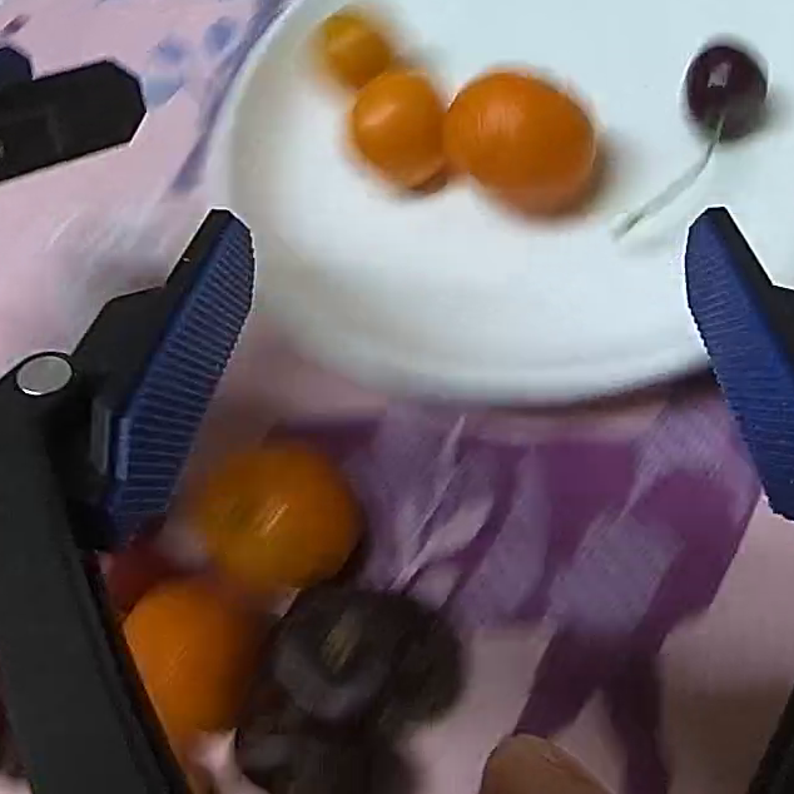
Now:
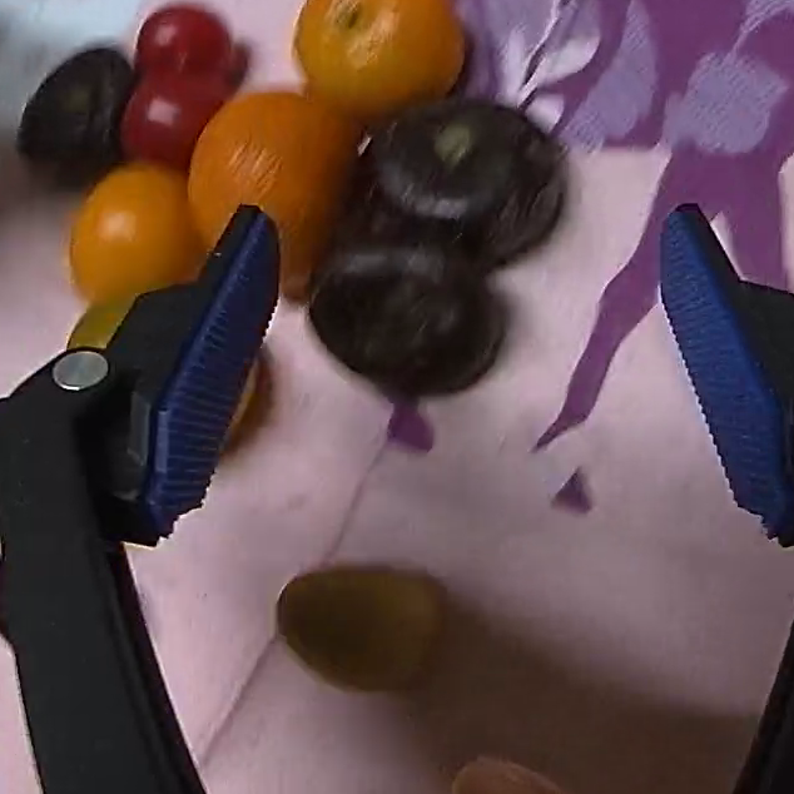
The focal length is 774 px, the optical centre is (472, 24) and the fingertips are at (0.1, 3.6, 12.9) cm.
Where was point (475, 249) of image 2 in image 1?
[364, 739]
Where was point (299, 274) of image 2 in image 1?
[223, 738]
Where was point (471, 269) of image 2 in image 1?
[363, 751]
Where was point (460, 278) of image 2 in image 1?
[354, 759]
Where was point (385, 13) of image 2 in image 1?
[273, 508]
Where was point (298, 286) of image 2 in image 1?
[227, 739]
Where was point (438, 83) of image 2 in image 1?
[328, 572]
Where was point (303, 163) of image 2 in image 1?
[204, 667]
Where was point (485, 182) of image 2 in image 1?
[369, 680]
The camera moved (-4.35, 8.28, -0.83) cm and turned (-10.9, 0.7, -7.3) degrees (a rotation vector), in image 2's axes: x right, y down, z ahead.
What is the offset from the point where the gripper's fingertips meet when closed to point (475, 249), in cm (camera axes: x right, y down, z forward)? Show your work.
Match in image 1: (364, 739)
Lens distortion: too large to triangulate
Depth by eye: about 14.8 cm
Right of the camera = (x - centre x) * depth / focal length = (475 - 472) * 14.8 / 774 = 0.1 cm
Down from the camera = (y - centre y) * depth / focal length = (249 - 24) * 14.8 / 774 = 4.3 cm
From the fingertips = (right, down, depth) - fingertips = (0.1, 4.3, 14.8) - (0.1, 3.6, 12.9) = (0.0, 0.7, 1.9) cm
Is that point where the fingertips would close? no
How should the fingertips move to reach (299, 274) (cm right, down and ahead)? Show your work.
Match in image 1: (223, 738)
Lens distortion: too large to triangulate
Depth by eye: about 15.1 cm
Right of the camera: about -3.6 cm
Down from the camera: about 5.2 cm
From the fingertips = (right, down, depth) - fingertips = (-3.6, 5.2, 15.1) - (0.1, 3.6, 12.9) = (-3.7, 1.6, 2.2) cm
Is that point where the fingertips would close? no
